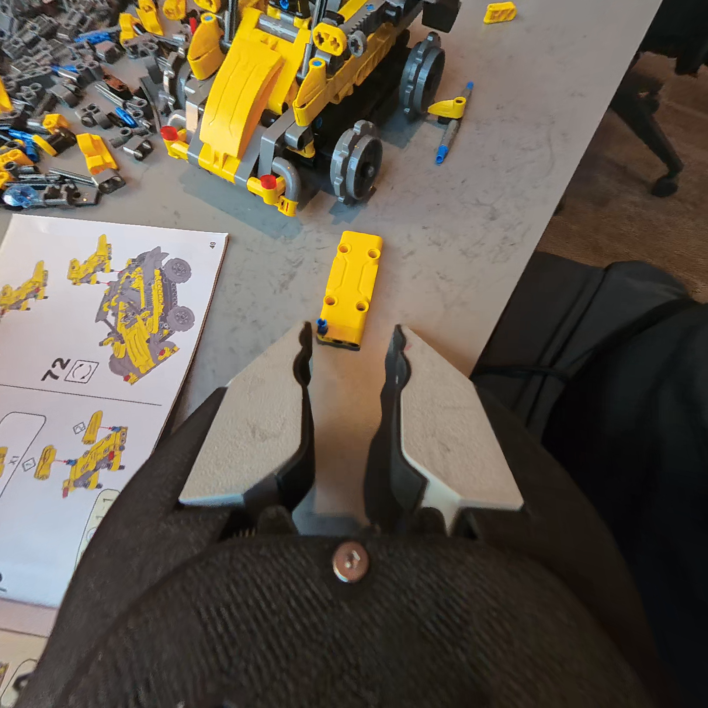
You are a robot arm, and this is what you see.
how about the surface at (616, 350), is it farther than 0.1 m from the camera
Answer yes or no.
Yes
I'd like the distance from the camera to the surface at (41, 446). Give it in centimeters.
Approximately 12.7 cm
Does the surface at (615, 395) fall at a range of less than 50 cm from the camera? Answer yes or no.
Yes
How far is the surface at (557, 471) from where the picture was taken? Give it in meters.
Approximately 0.068 m
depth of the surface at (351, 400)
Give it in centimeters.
Approximately 14.5 cm
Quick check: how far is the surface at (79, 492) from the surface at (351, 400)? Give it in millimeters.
Approximately 117 mm
